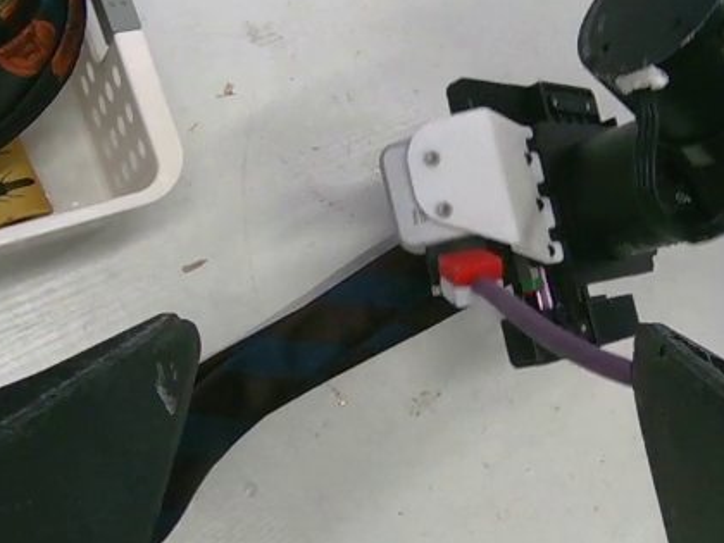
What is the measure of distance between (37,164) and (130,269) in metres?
0.061

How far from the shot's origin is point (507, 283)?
0.302 meters

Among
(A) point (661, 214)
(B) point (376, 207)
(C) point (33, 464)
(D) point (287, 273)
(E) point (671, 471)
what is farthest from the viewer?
(B) point (376, 207)

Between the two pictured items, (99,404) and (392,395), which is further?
(392,395)

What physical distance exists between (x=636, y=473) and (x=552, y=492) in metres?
0.068

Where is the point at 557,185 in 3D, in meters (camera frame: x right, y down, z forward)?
(0.085, -0.037, 0.314)

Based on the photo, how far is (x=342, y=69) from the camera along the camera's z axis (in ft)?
1.372

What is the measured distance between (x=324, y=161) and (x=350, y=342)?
9.8 centimetres

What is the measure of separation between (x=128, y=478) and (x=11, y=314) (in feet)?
0.789

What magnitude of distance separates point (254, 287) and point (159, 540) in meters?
0.123

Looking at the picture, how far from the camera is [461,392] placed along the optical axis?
0.419 metres

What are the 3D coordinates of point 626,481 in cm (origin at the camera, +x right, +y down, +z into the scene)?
(16.7, 13.2, 45.8)

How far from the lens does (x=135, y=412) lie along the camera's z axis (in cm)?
12.6

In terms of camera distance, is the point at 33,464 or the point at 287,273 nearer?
the point at 33,464

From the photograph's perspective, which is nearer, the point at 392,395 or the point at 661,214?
the point at 661,214

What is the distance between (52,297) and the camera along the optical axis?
34.3 cm

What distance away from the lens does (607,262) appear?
32.1 cm

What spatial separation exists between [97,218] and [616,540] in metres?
0.356

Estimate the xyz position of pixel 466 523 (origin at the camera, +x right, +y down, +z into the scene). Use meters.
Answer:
(0.058, 0.138, 0.409)

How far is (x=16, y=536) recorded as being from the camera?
0.093 metres

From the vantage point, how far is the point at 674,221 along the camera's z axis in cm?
28.1

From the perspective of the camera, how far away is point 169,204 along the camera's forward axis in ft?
1.212

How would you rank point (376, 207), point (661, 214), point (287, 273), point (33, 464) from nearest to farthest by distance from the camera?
point (33, 464)
point (661, 214)
point (287, 273)
point (376, 207)
